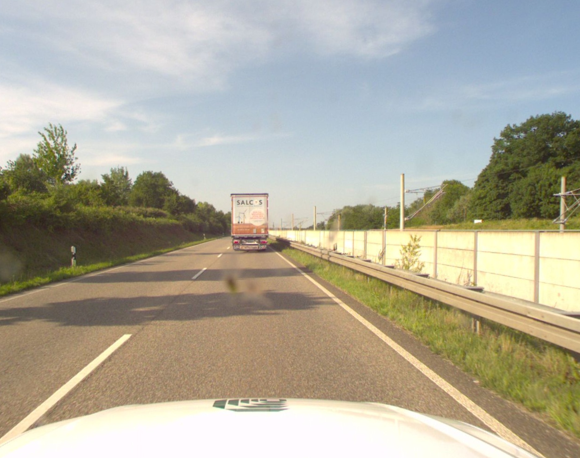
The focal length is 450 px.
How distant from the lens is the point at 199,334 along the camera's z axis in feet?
21.5

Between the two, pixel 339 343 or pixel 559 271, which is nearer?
pixel 339 343

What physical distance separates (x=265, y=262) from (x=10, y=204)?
11860 millimetres

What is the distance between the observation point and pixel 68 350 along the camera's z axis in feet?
18.1

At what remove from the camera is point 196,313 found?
324 inches

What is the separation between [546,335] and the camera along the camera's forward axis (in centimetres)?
474

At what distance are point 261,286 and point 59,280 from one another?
626 cm

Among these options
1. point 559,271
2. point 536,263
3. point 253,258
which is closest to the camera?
point 559,271

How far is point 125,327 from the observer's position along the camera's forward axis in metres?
6.81

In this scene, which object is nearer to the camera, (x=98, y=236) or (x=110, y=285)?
(x=110, y=285)

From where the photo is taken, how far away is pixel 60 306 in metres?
8.75

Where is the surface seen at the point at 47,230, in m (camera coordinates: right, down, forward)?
(-13.22, 0.06, 23.09)

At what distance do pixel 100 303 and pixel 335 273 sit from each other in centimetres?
781

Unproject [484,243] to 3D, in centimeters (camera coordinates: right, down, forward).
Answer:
(961, 74, 2395)

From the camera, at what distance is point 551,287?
1891cm

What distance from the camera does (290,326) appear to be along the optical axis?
7170mm

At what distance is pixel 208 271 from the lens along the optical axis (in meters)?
16.7

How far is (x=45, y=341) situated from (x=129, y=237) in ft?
105

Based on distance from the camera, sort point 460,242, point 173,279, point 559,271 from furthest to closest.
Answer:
point 460,242 → point 559,271 → point 173,279

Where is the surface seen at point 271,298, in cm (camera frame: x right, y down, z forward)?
(-48, 154, 1013)

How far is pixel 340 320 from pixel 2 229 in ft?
56.1

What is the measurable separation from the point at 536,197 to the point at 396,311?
271 ft

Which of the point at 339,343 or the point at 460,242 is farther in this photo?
the point at 460,242
